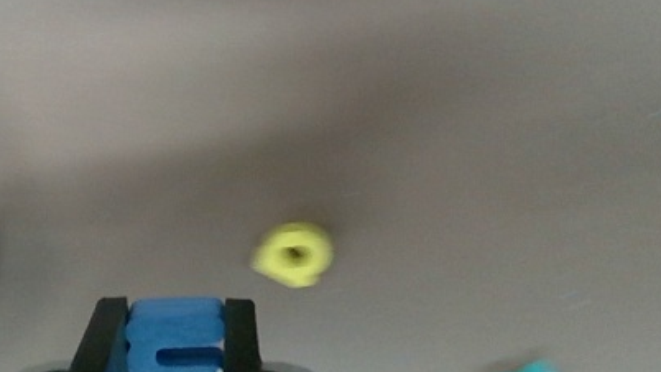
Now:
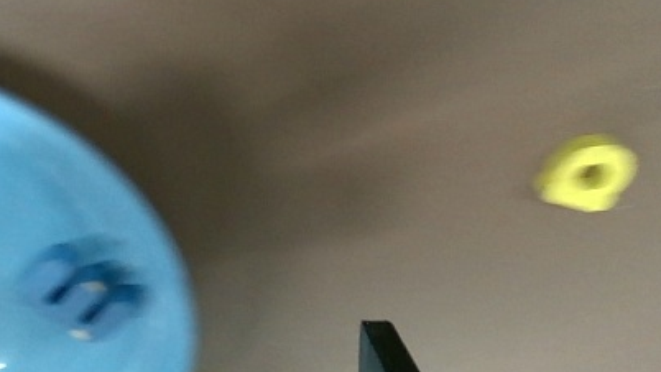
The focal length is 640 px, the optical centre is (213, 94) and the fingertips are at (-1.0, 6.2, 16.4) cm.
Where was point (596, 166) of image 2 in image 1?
[301, 248]
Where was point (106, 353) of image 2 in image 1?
out of view
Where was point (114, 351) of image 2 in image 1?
out of view
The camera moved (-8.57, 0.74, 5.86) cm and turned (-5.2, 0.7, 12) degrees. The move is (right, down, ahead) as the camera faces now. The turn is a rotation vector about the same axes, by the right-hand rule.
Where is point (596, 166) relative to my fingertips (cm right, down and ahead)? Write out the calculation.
Match in image 1: (301, 248)
Lens distortion: small
Without the rotation = (301, 248) rotated by (5.2, -0.7, -12) degrees = (315, 168)
Parallax in x = 315 - 596 = -281 px
Pixels from centre = 315 - 213 = 102 px
Depth = (focal length * move right - pixels from centre * move ahead) / parallax = (640 * (-8.57) - 102 * 5.86) / (-281) = (-5484.8 - 597.72) / (-281) = -6082.52 / (-281) = 21.6 cm
Right of the camera: about 13.1 cm
Down from the camera: about 2.4 cm
From the fingertips = (right, down, depth) - fingertips = (13.1, 2.4, 21.6) - (-1.0, 6.2, 16.4) = (14.1, -3.8, 5.2) cm
Is that point where the fingertips would close? no
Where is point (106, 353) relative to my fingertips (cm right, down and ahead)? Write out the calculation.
Match in image 1: out of view, so can't triangulate
Estimated depth: about 22.7 cm
Right of the camera = (x - centre x) * depth / focal length = (106 - 213) * 22.7 / 640 = -3.8 cm
Down from the camera = (y - centre y) * depth / focal length = (353 - 94) * 22.7 / 640 = 9.2 cm
From the fingertips = (right, down, depth) - fingertips = (-3.8, 9.2, 22.7) - (-1.0, 6.2, 16.4) = (-2.8, 3.0, 6.3) cm
Is that point where the fingertips would close? no
